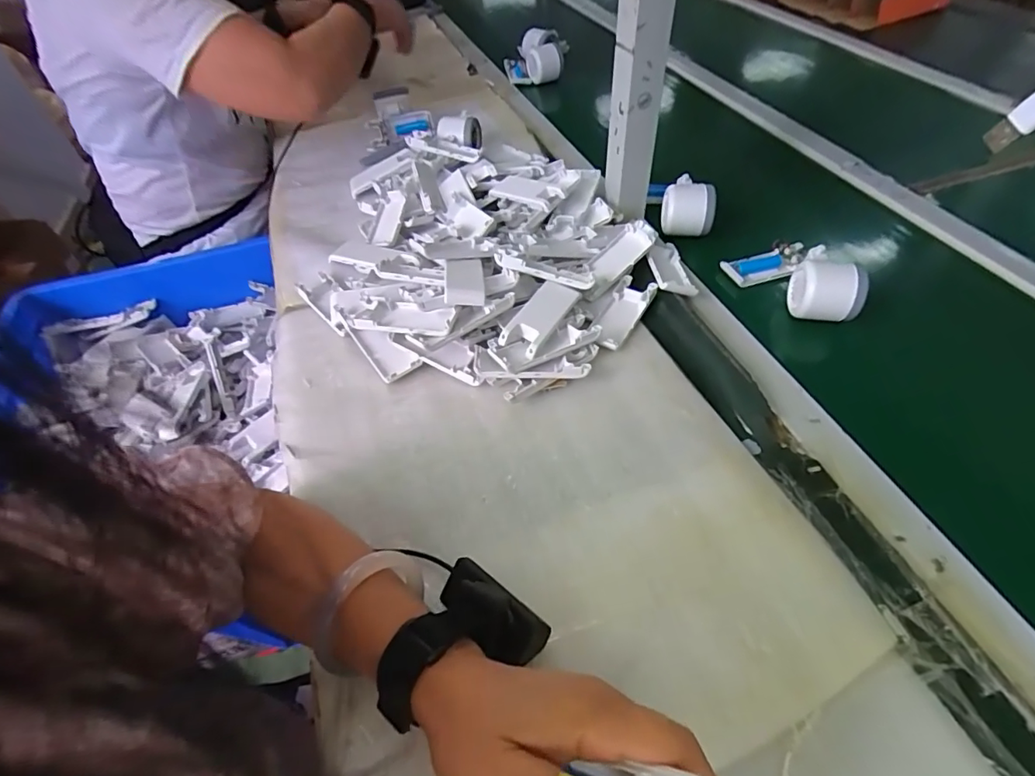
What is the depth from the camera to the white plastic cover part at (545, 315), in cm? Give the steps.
Edges: (559, 283), (507, 346)
True span across the line of sight ≈ 7.8 cm
Span in the image = √((559 - 507)² + (346 - 283)²) = 82 px
Focal length ≈ 500 px
Distance from the camera = focal length · true span / span in the image = 500 · 7.8 / 82 = 47.6 cm
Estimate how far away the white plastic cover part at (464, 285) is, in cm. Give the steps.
Edges: (464, 259), (464, 305)
True span across the line of sight ≈ 4.6 cm
Span in the image = 305 - 259 = 46 px
Distance from the camera = focal length · true span / span in the image = 500 · 4.6 / 46 = 50.0 cm
